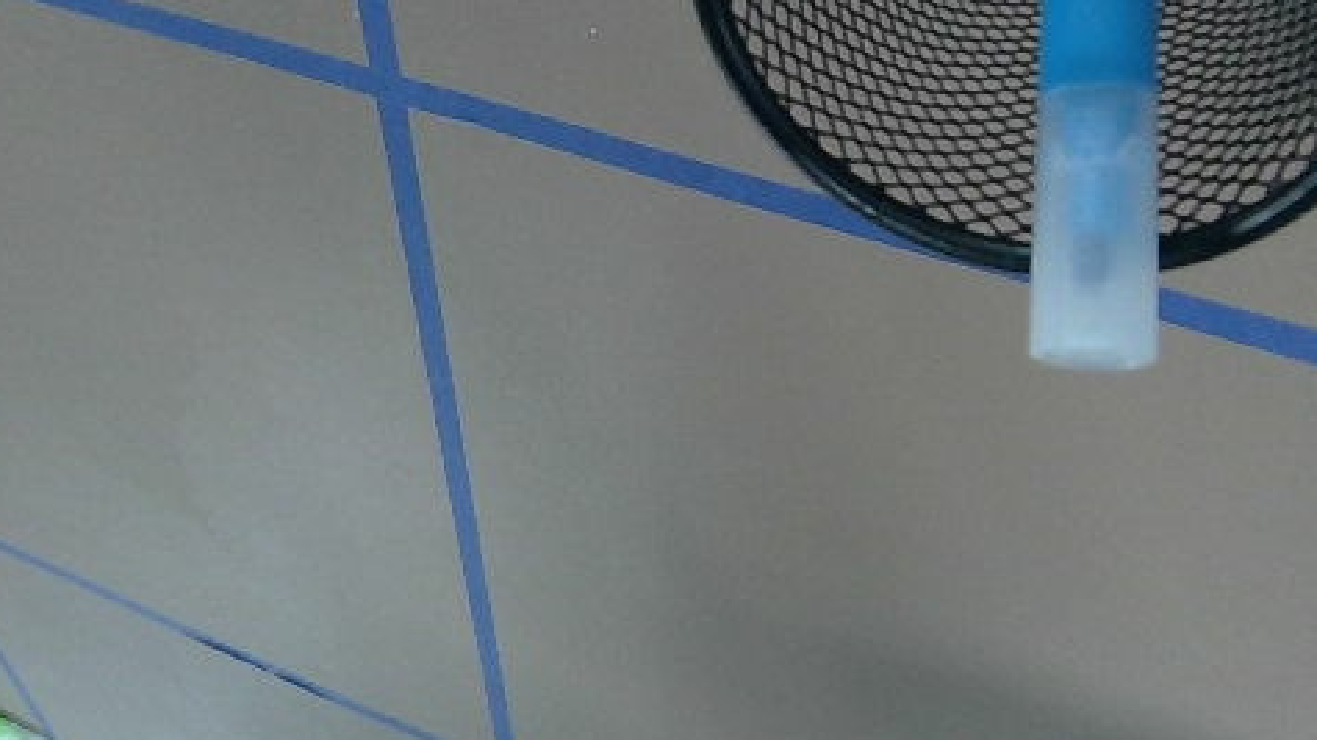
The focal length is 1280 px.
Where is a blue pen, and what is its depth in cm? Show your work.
Position in the image: (1096, 322)
Edges: (1045, 1), (1158, 1)
Apparent size = 1158 - 1045 = 113 px
Real size ≈ 1.5 cm
Depth = focal length * real size / apparent size = 1280 * 1.5 / 113 = 17.0 cm
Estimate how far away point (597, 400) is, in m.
0.409
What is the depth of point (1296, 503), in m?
0.320
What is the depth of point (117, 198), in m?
0.448
